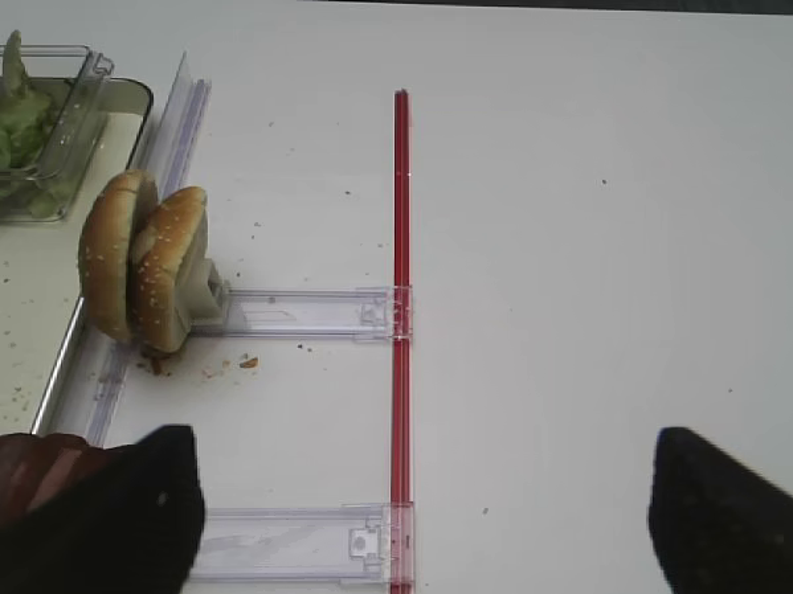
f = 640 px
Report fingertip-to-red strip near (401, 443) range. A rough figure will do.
24 centimeters
